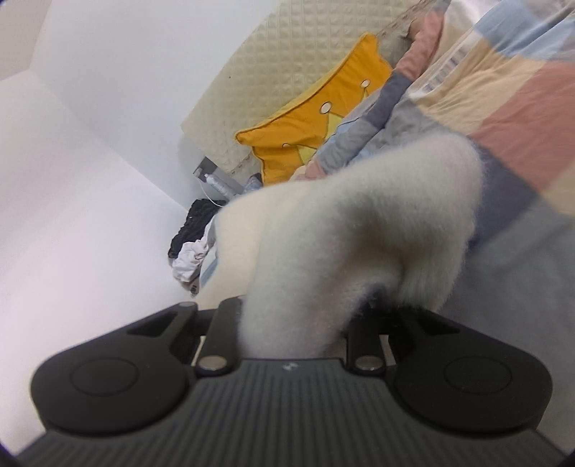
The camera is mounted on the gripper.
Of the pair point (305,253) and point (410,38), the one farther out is point (410,38).
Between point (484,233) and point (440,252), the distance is 0.23m.
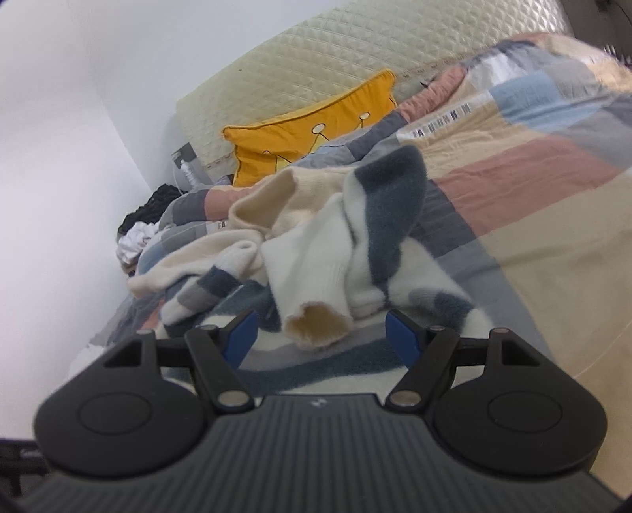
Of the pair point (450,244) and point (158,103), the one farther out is point (158,103).
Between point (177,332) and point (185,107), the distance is 1.21m.
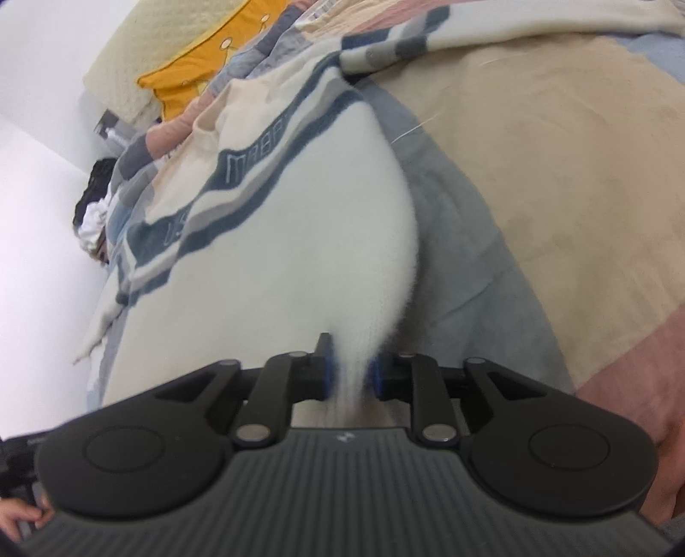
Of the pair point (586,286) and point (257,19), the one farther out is point (257,19).
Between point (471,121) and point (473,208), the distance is 0.09m.
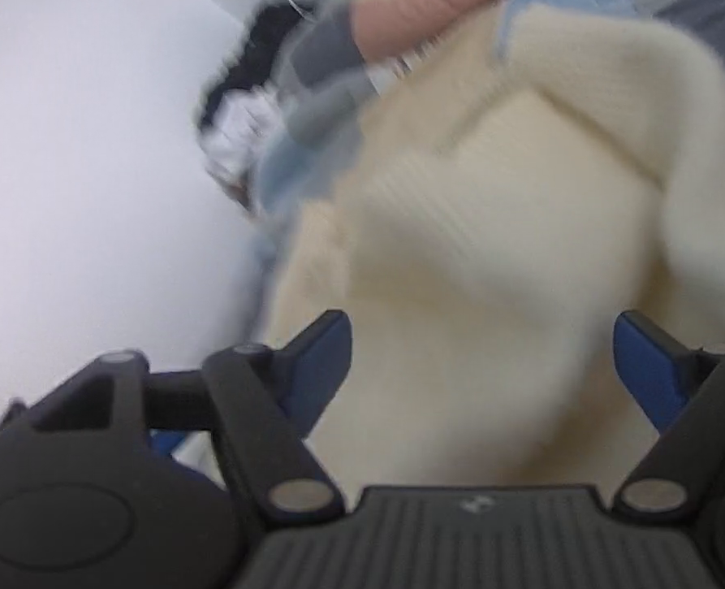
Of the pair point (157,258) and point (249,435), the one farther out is point (157,258).
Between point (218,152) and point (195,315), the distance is 0.37m.
